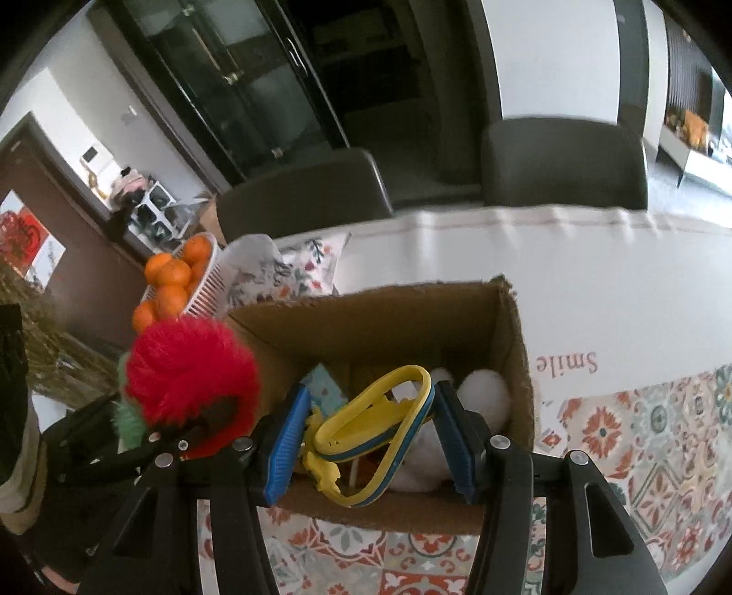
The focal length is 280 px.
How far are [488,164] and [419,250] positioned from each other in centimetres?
19.6

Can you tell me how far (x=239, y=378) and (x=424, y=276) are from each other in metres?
0.30

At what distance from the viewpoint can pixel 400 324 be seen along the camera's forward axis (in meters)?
0.23

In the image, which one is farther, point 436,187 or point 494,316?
point 436,187

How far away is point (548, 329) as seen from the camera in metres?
0.28

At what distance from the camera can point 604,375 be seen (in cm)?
23.2

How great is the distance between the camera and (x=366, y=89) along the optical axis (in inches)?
41.26

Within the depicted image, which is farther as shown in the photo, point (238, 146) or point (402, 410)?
point (238, 146)

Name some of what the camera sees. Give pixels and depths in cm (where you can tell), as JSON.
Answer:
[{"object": "box", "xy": [517, 347], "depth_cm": 15.0}, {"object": "patterned tablecloth", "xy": [641, 439]}]

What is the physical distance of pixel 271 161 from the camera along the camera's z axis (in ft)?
4.36

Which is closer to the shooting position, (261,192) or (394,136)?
(261,192)

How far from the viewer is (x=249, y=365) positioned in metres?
0.13

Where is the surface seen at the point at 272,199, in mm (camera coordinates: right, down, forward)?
(-183, -217, 475)

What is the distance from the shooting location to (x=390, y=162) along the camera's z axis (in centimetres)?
171.4

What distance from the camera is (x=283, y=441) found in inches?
3.16

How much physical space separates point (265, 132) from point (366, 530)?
158.6 cm

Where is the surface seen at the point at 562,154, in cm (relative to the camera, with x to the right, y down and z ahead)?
(32.8, -27.4, 33.9)

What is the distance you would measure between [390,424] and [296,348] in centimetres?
21.2
